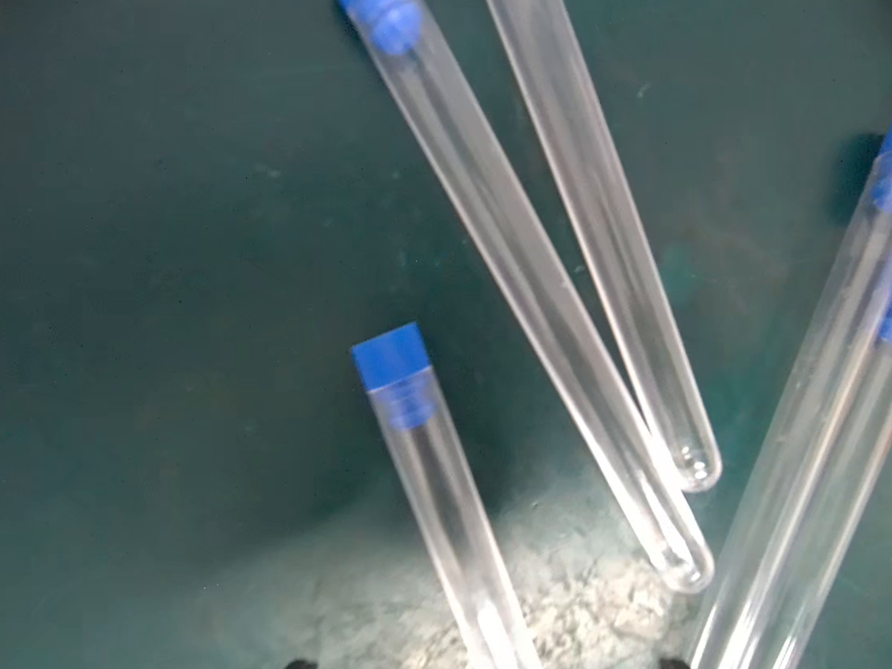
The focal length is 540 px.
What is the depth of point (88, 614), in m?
0.121
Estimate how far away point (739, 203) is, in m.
0.133
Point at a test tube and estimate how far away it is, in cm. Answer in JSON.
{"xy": [511, 216], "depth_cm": 12.4}
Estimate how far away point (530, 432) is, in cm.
13.1
